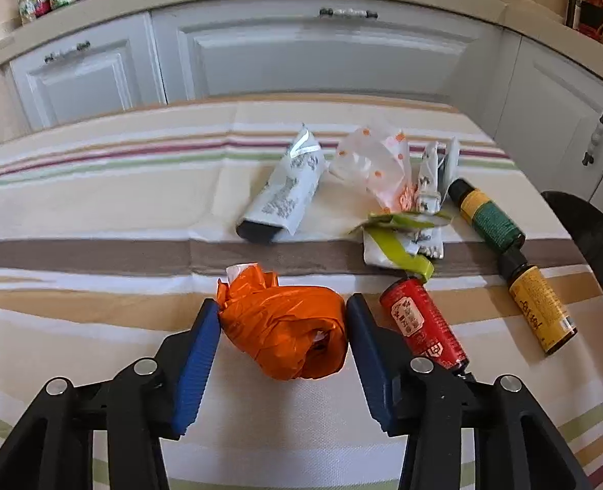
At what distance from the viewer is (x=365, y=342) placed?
9.3cm

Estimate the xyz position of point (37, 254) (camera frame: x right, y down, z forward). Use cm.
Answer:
(-19.5, 1.0, 17.4)

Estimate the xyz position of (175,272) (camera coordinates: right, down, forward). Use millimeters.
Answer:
(-73, 16, 172)

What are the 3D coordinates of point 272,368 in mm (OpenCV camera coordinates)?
(-10, 44, 105)

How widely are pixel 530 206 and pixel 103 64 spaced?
0.747 metres

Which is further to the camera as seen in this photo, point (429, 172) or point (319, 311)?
point (429, 172)

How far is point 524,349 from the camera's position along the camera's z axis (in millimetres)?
140

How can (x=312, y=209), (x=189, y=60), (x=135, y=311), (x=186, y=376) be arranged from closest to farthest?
1. (x=186, y=376)
2. (x=135, y=311)
3. (x=312, y=209)
4. (x=189, y=60)

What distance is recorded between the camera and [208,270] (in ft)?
0.574

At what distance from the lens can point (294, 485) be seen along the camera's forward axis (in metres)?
0.102

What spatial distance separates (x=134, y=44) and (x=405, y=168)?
0.595 meters

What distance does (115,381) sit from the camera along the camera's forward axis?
66mm

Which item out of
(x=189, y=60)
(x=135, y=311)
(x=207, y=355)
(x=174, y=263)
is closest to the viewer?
(x=207, y=355)

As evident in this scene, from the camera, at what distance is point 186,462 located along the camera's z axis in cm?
10.4

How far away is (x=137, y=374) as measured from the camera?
7.0cm

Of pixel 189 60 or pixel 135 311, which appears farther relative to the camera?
pixel 189 60

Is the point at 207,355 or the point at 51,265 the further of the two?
the point at 51,265

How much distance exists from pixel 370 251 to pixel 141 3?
2.011 ft

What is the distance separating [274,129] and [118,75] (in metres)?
0.481

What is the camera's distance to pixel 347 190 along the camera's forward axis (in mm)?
227

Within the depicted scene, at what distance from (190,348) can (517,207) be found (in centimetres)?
26.4

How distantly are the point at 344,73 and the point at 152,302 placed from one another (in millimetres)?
625

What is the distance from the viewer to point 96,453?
0.320 feet
